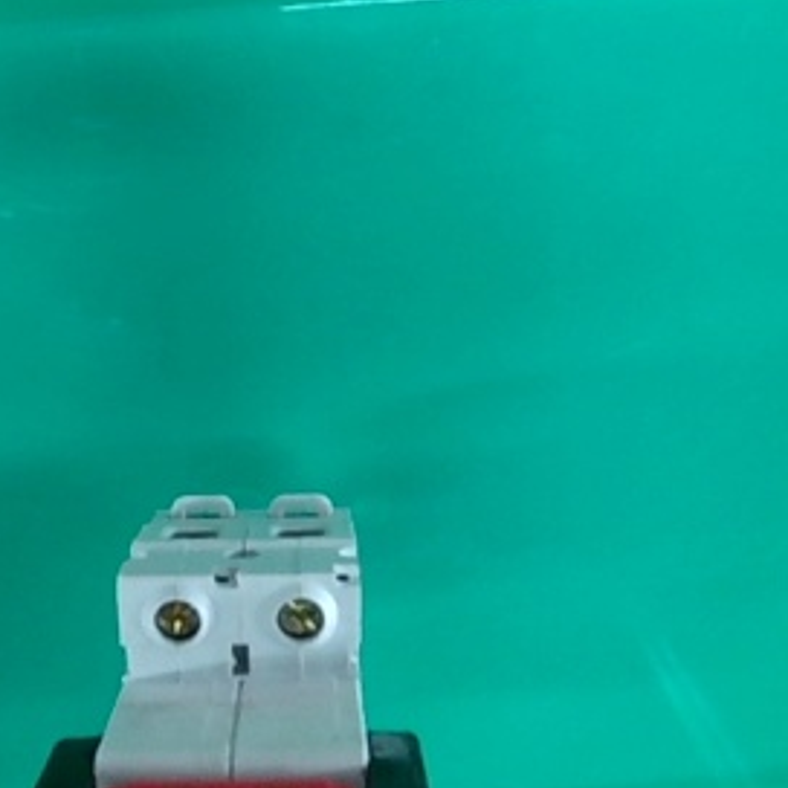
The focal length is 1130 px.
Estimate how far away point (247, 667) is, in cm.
16.4
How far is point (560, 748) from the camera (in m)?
0.274
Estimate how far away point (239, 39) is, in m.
0.213
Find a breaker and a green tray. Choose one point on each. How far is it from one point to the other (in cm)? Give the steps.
Breaker: pixel (233, 743), depth ≈ 14.8 cm
Green tray: pixel (696, 221), depth ≈ 23.0 cm
Offset across the image ≈ 12.1 cm
Depth offset = 23.0 − 14.8 = 8.2 cm
Total distance = √(offset across the image² + depth offset²) = √(12.1² + 8.2²) = 14.6 cm
